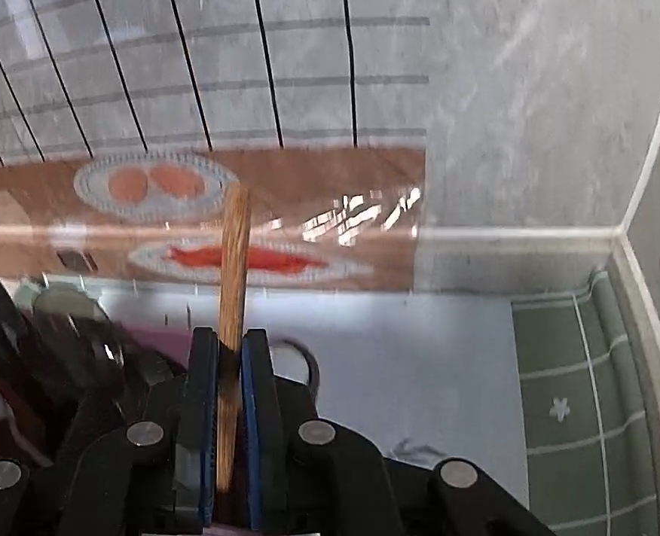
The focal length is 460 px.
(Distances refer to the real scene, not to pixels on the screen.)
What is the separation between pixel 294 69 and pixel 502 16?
0.351 feet

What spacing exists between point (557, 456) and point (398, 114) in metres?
0.213

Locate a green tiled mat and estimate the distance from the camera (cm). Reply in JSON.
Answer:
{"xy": [591, 419], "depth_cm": 24.0}

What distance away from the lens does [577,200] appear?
260 millimetres

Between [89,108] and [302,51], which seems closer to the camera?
[302,51]

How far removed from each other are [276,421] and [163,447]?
23 millimetres

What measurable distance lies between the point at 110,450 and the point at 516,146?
0.786 ft

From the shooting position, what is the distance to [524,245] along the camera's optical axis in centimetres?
28.1

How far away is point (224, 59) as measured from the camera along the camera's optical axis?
8.19 inches

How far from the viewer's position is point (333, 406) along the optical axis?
0.269 m

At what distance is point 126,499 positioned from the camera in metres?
0.060

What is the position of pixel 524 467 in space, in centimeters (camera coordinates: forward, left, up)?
(23.4, -11.7, -11.5)

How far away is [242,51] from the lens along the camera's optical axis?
0.205 m

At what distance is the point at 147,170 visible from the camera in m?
0.264

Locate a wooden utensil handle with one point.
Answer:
[233, 268]

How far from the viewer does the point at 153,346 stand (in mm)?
188

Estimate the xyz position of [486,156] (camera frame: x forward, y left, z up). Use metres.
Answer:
(0.243, -0.089, 0.059)

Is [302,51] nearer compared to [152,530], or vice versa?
[152,530]

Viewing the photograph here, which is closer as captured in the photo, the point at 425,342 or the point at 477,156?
the point at 477,156
